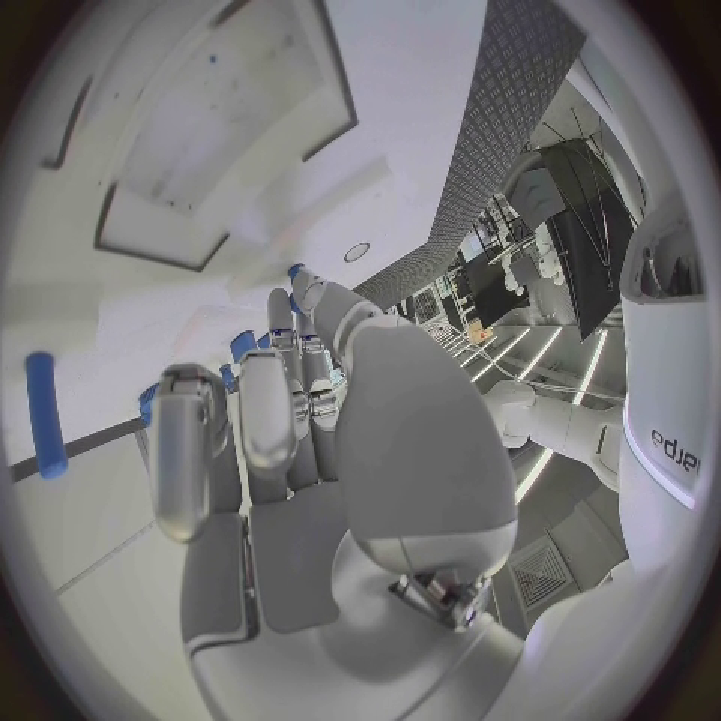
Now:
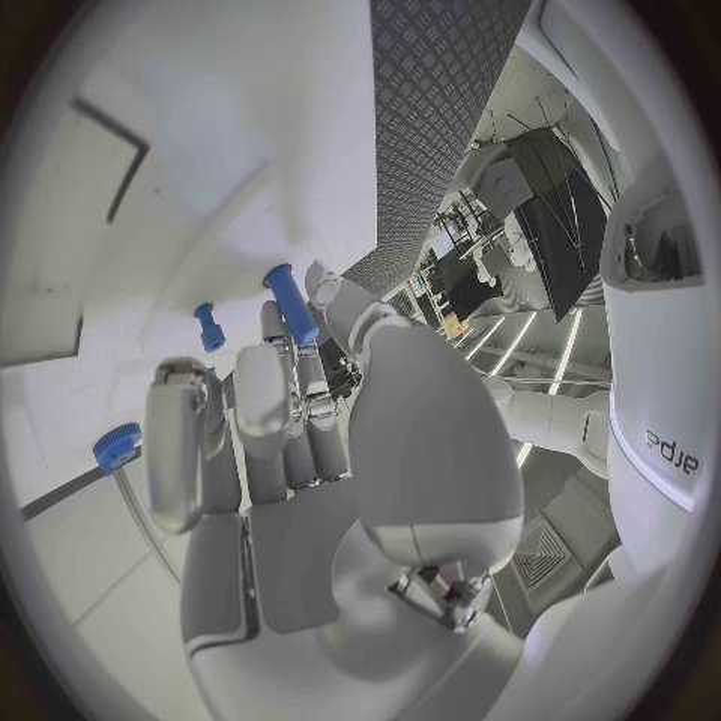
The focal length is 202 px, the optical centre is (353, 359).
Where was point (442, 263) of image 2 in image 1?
[469, 267]
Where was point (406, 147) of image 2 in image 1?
[464, 163]
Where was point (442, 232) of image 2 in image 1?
[472, 235]
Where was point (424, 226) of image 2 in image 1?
[464, 228]
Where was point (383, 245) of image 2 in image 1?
[429, 242]
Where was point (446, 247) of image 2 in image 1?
[475, 250]
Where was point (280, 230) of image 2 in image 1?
[364, 215]
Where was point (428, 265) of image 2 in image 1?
[455, 267]
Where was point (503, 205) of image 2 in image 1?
[535, 214]
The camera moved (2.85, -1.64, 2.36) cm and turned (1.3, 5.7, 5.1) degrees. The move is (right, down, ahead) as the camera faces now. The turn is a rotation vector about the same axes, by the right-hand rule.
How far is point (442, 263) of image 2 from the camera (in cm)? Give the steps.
Same point in image 1: (469, 267)
Lens distortion: too large to triangulate
Depth by eye: about 263.7 cm
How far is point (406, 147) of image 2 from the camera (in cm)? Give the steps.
Same point in image 1: (464, 163)
Lens distortion: too large to triangulate
Depth by eye: about 9.9 cm
